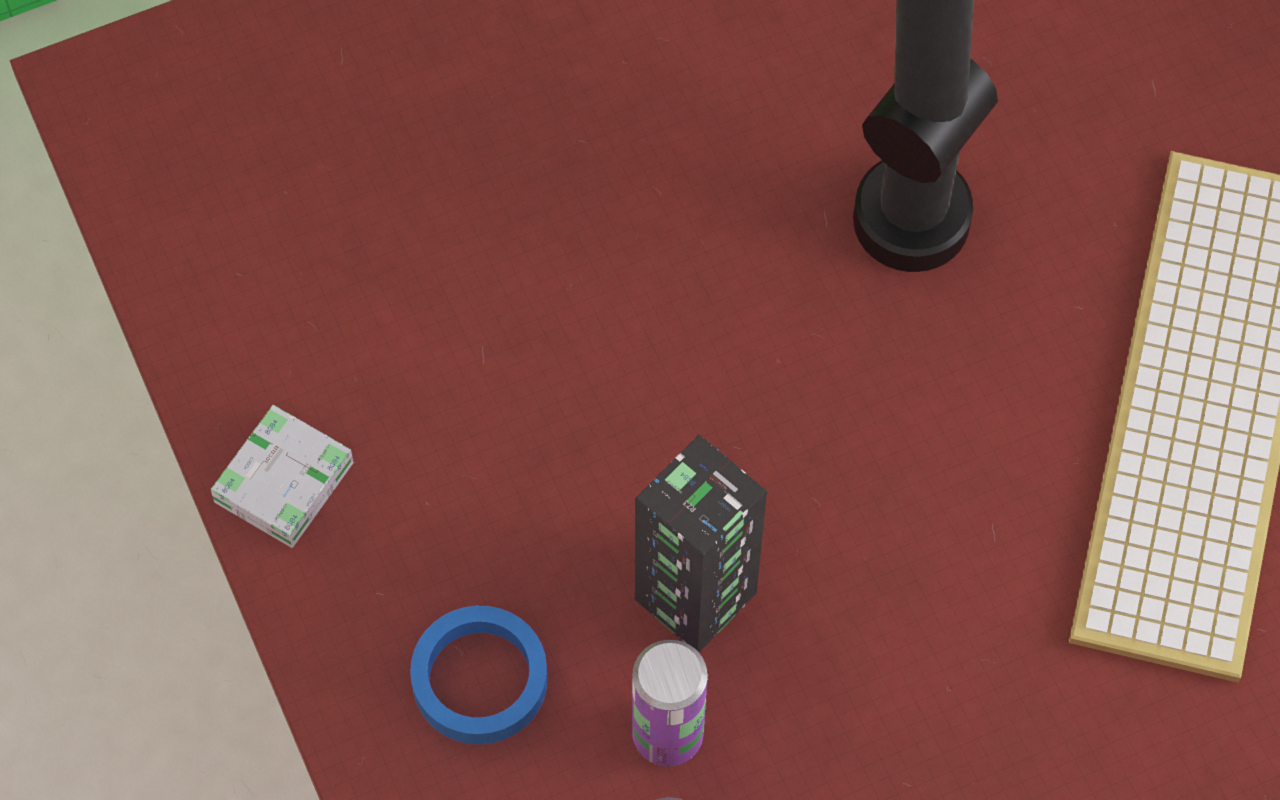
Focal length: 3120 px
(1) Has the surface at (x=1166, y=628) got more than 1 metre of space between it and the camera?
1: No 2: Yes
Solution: 2
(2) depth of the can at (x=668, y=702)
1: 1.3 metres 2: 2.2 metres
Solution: 2
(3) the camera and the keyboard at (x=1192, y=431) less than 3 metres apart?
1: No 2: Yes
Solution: 2
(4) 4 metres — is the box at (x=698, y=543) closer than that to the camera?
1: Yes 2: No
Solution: 1
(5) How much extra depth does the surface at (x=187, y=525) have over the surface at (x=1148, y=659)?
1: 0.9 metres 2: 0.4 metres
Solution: 1
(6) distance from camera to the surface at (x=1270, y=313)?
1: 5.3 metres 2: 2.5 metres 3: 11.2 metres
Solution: 2
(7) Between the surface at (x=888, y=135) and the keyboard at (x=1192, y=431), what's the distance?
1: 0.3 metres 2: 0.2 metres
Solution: 1
